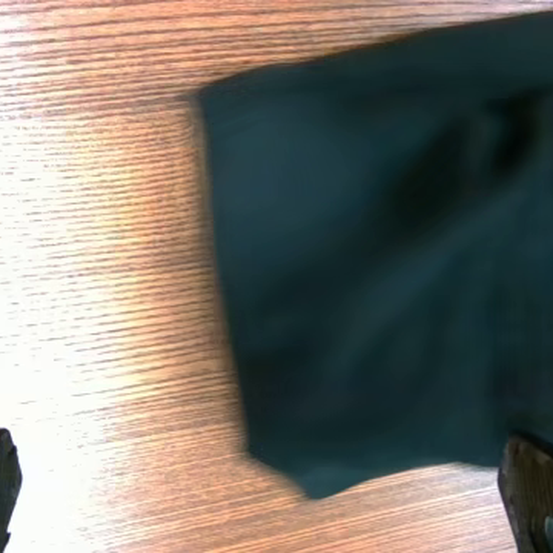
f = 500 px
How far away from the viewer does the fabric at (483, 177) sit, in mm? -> From the viewpoint of this photo, the fabric is 192 millimeters away.
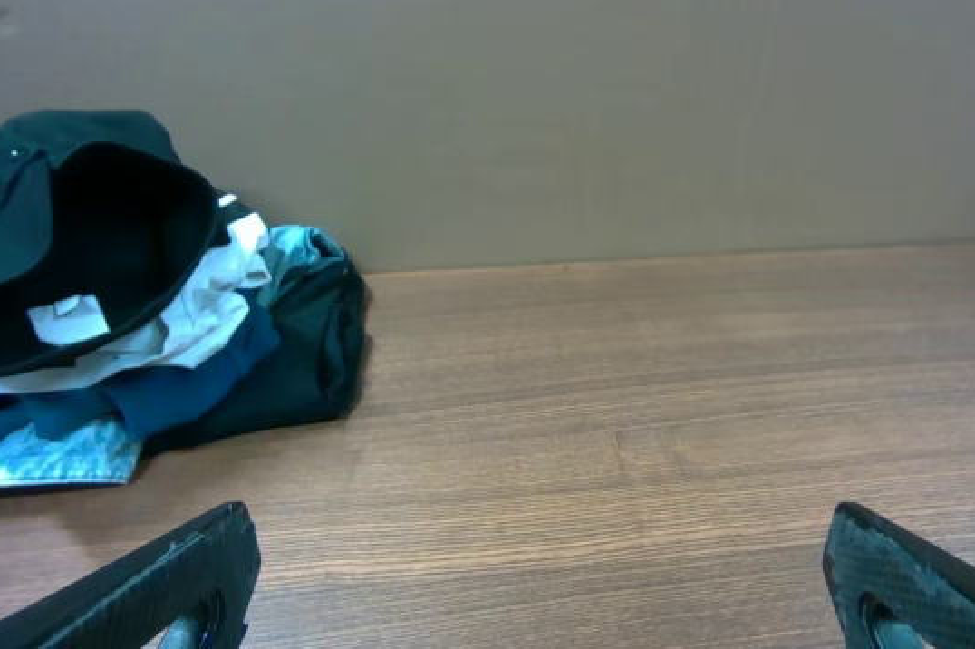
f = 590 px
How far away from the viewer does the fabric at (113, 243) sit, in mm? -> From the viewpoint of this photo, the fabric at (113, 243) is 340 millimeters away.
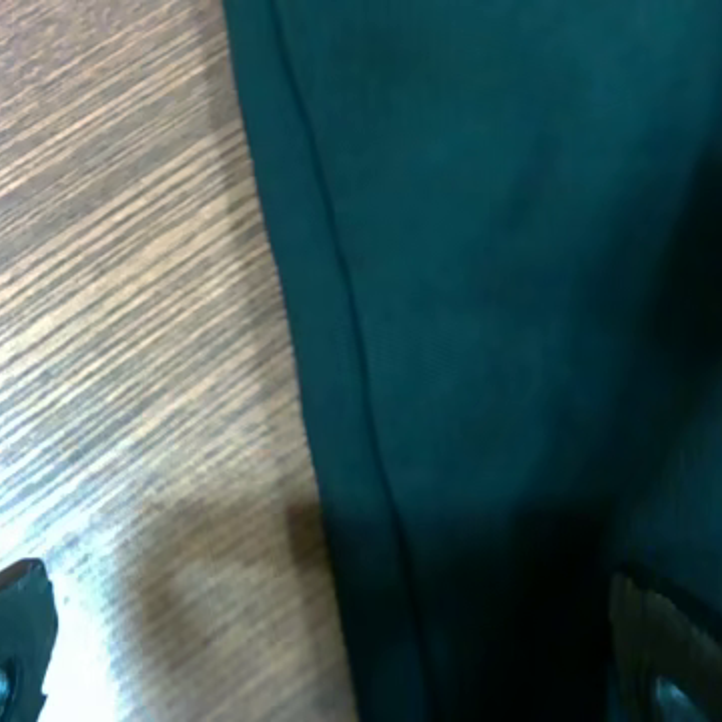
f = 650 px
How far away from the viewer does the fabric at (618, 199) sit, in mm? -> From the viewpoint of this photo, the fabric is 129 millimeters away.
